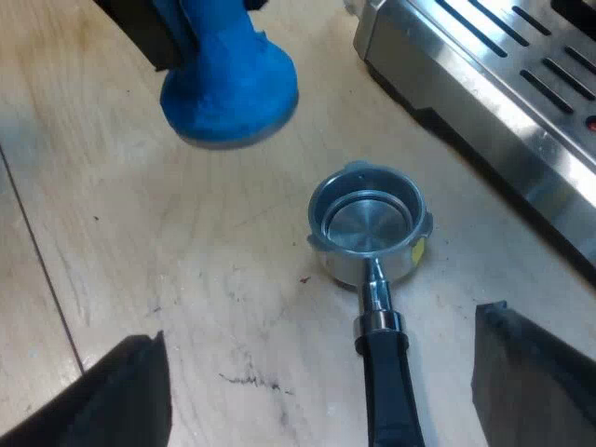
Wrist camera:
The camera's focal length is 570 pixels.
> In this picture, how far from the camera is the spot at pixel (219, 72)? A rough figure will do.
That's 19 cm.
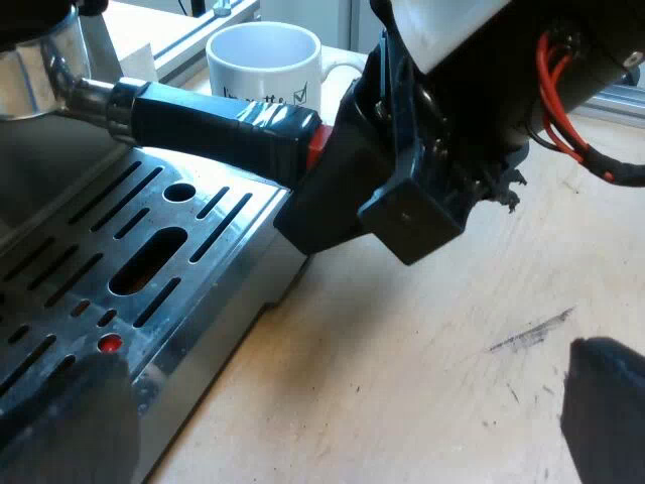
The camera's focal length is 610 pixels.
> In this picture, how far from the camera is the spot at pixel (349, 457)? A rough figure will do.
That's 30 cm.
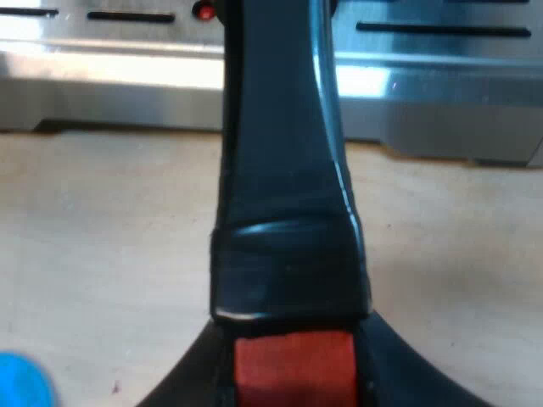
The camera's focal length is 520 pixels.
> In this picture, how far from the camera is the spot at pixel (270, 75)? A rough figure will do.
That's 9 cm.
